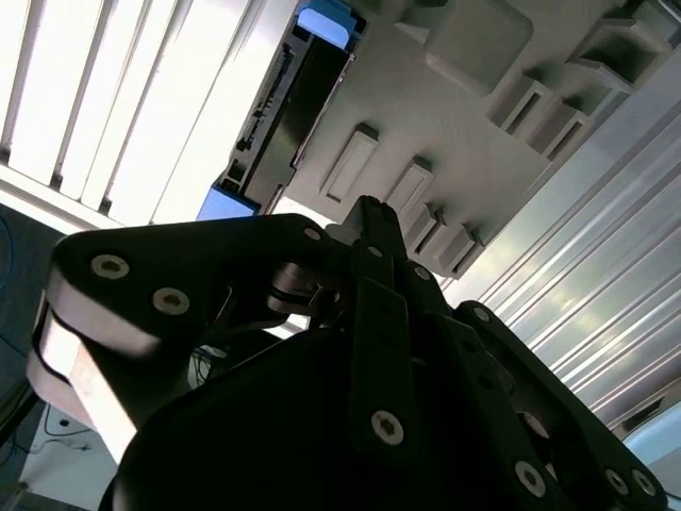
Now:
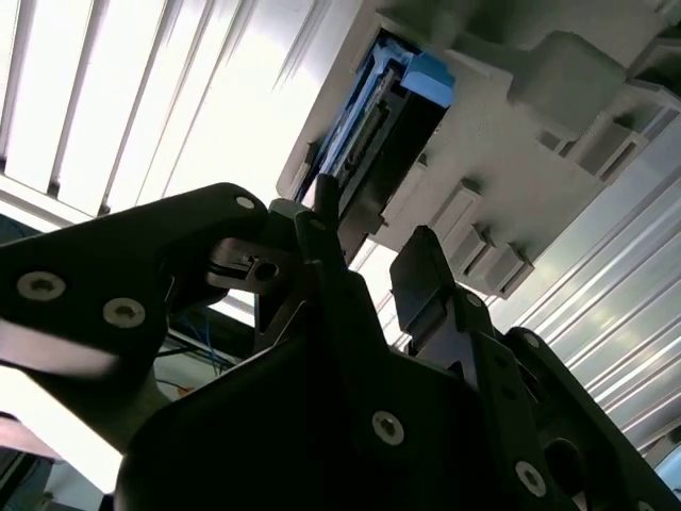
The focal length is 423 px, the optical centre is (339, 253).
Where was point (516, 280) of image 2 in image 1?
[468, 260]
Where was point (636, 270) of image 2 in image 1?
[590, 256]
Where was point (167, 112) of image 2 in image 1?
[119, 79]
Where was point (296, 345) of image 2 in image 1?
on the gripper
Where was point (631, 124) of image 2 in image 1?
[580, 105]
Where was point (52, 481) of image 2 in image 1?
[27, 471]
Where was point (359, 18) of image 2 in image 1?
out of view
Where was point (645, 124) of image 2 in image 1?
[594, 106]
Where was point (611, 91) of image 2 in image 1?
[516, 43]
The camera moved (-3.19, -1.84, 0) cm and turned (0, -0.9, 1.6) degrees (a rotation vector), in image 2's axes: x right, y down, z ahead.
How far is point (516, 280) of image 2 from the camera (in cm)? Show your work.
In image 1: (468, 260)
Lens distortion: small
With the camera's turn undone = (468, 260) rotated by (0, 0.9, -1.6) degrees = (475, 256)
Shift in x = 475 - 516 = -41 px
Pixels from centre = 475 - 339 = 136 px
Depth = (focal length · move right - pixels from centre · move ahead) / shift = (423 · (-3.19) - 136 · 0) / (-41) = (-1349.37 - 0) / (-41) = -1349.37 / (-41) = 32.9 cm
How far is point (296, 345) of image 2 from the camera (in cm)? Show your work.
In image 1: it moves with the camera, so can't triangulate
Depth by eye ≈ 8.2 cm
